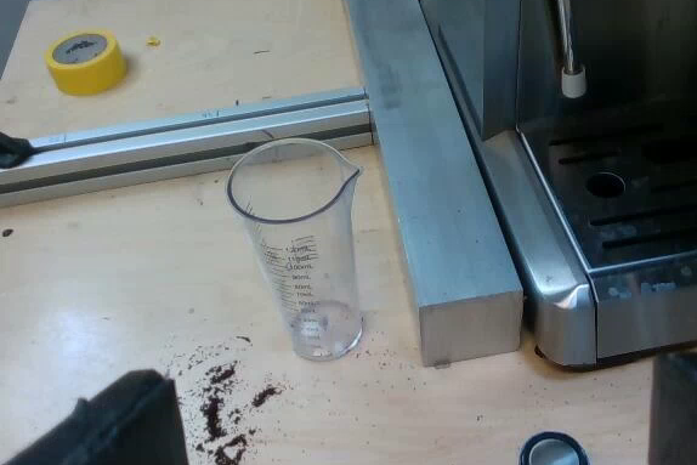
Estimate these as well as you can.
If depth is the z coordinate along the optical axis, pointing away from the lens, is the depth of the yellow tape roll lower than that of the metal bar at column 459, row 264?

No

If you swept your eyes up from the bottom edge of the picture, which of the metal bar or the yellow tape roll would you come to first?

The metal bar

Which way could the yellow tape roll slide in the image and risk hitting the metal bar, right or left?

Right

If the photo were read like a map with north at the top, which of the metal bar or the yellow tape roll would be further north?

The yellow tape roll

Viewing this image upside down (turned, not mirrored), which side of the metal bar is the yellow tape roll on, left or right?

Right

